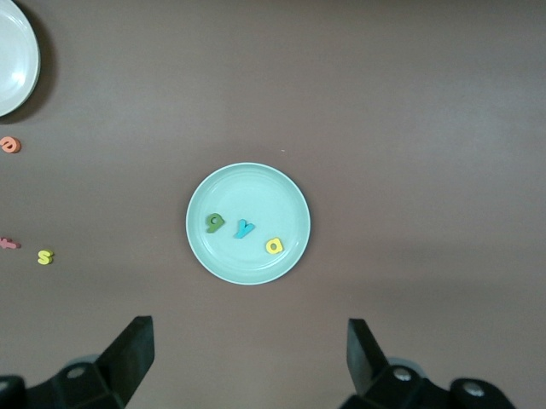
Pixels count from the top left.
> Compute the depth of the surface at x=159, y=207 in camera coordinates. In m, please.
Roughly 0.551 m from the viewpoint.
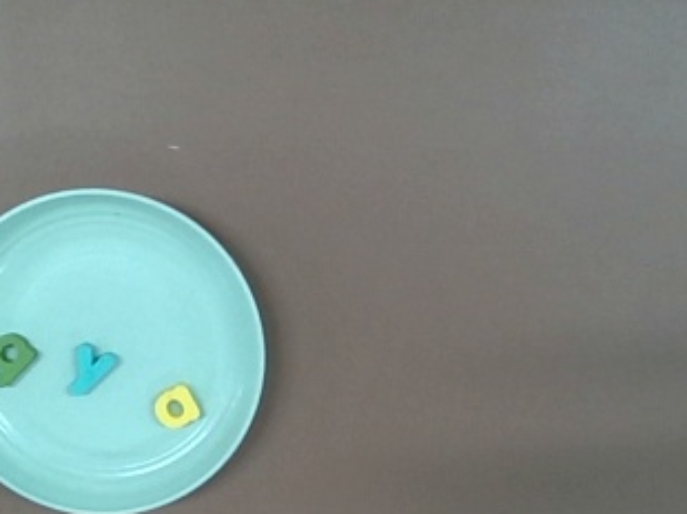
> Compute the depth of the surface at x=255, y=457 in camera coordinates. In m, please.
Roughly 0.529 m from the viewpoint.
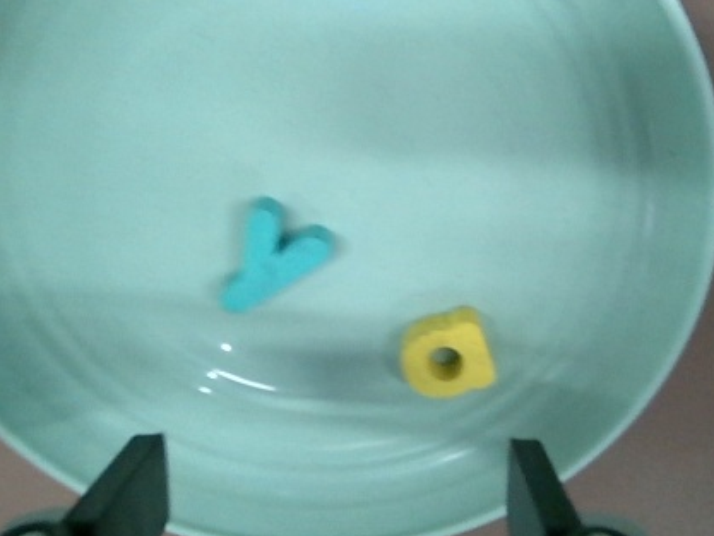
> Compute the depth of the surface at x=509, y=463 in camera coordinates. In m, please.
Roughly 0.146 m from the viewpoint.
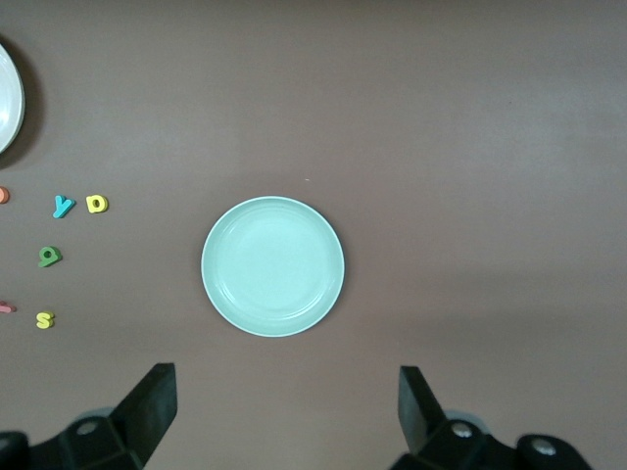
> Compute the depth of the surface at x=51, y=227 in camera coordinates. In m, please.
Roughly 0.551 m from the viewpoint.
